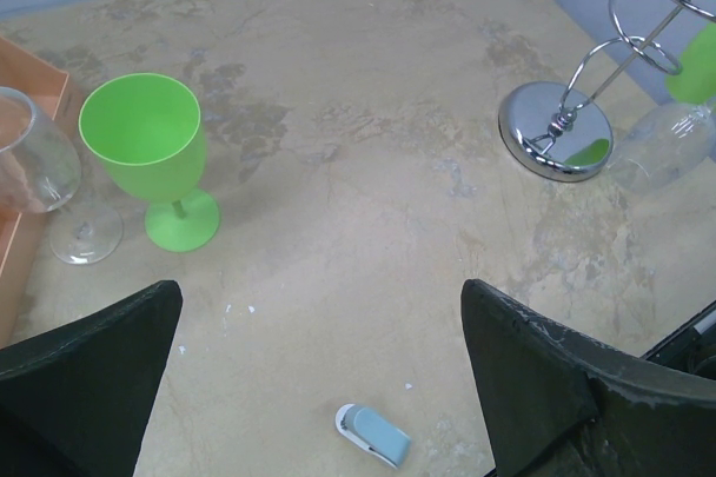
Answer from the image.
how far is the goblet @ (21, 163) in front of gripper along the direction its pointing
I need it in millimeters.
147 mm
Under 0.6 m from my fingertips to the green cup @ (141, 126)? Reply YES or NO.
YES
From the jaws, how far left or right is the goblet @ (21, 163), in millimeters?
Left 205 mm
